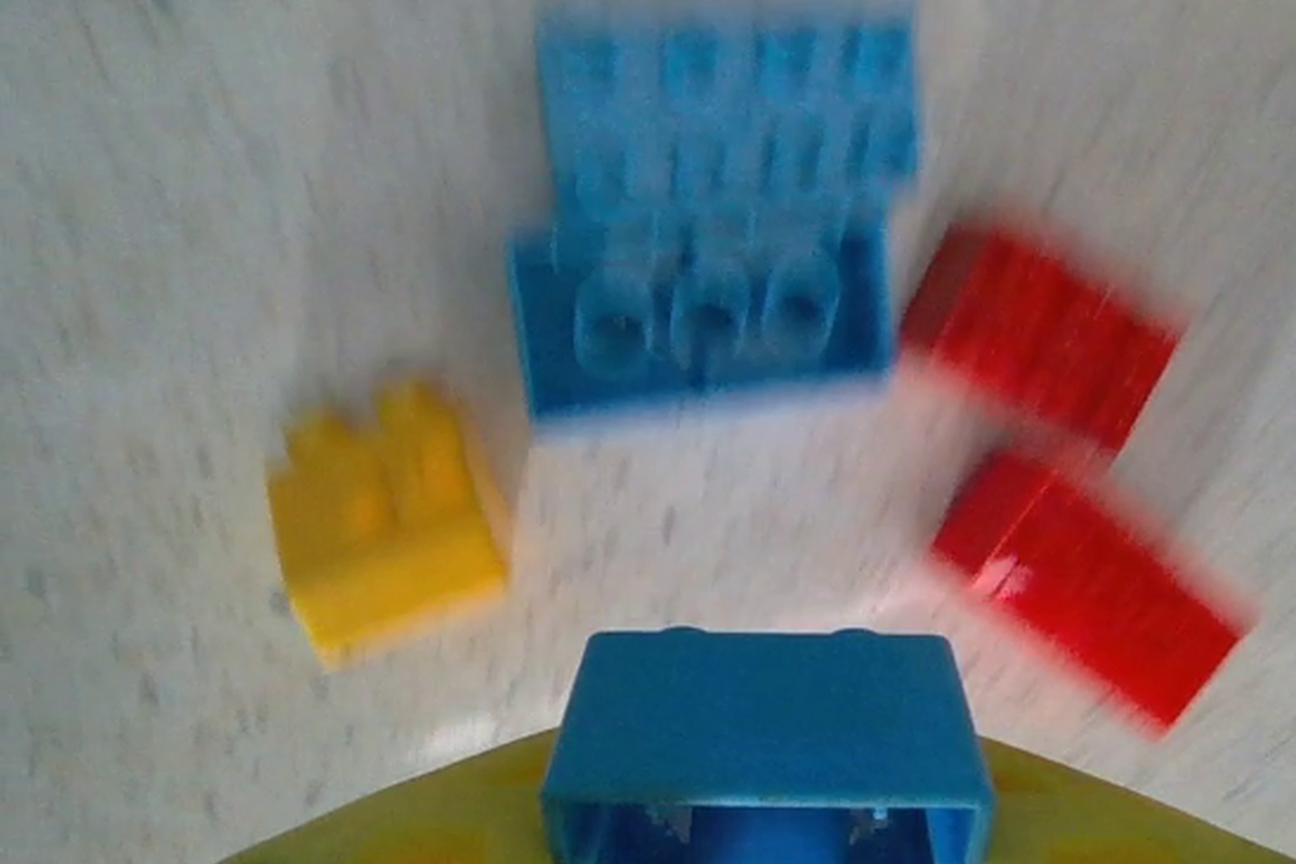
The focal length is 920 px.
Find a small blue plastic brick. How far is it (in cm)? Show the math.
Pixel: (768, 801)
Endpoints: (546, 822), (990, 822)
Apparent size = 990 - 546 = 444 px
Real size ~ 3.2 cm
Depth = focal length * real size / apparent size = 920 * 3.2 / 444 = 6.6 cm
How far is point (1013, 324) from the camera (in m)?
0.171
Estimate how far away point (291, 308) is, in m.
0.158
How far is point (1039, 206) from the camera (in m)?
0.188
